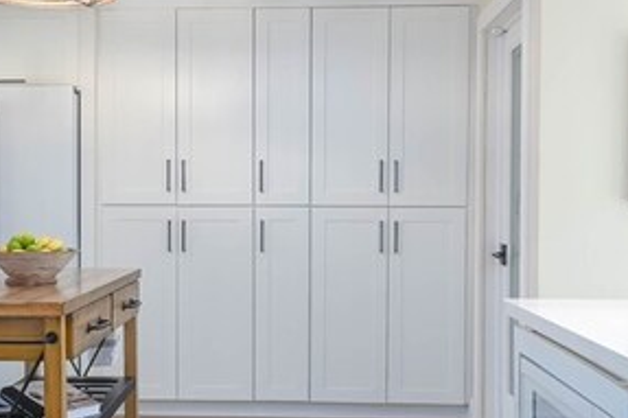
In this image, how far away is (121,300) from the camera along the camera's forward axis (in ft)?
8.75

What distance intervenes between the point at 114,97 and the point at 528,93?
2.30 meters

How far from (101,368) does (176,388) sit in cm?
44

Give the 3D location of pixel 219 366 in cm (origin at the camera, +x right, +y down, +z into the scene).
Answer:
(-55, 90, 419)

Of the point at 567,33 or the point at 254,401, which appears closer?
the point at 567,33

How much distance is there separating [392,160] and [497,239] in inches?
28.0

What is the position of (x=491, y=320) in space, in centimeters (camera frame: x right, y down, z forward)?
(94, 59, 399)

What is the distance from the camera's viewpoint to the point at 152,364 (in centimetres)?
417

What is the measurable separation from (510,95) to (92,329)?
246 cm

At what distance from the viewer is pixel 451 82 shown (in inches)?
162

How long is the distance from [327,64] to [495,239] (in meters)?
1.34

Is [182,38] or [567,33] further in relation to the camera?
[182,38]

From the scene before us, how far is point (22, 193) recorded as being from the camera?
3.91 meters

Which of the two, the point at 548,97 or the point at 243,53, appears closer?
the point at 548,97

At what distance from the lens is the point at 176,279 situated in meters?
4.17

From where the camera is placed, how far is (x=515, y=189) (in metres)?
3.71

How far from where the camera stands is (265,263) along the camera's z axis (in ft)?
13.7

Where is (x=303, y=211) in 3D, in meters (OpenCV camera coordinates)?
(-0.07, 0.01, 4.16)

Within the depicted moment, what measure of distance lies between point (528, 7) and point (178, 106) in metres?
1.99

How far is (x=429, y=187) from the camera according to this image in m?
4.15

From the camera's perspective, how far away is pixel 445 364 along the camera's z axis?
4182 millimetres
